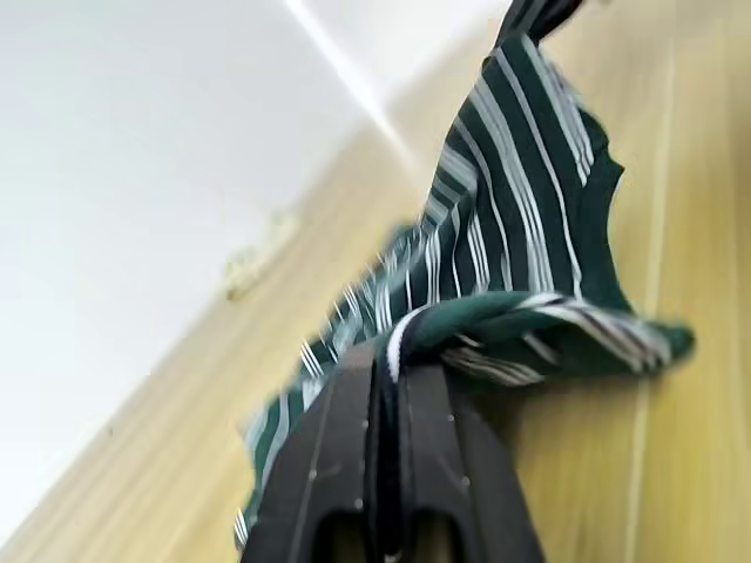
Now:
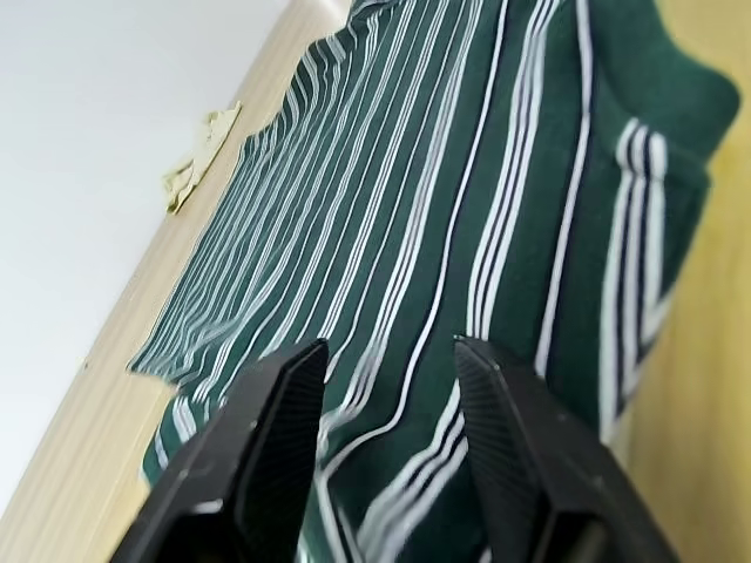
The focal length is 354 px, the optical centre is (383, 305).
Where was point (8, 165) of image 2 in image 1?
[109, 266]
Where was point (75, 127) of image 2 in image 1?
[173, 242]
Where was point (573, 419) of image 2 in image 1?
on the gripper
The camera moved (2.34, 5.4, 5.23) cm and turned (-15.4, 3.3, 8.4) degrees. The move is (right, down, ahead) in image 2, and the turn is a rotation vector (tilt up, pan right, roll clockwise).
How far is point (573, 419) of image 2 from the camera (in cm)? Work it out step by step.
In image 1: it moves with the camera, so can't triangulate
Depth ≈ 6.2 cm
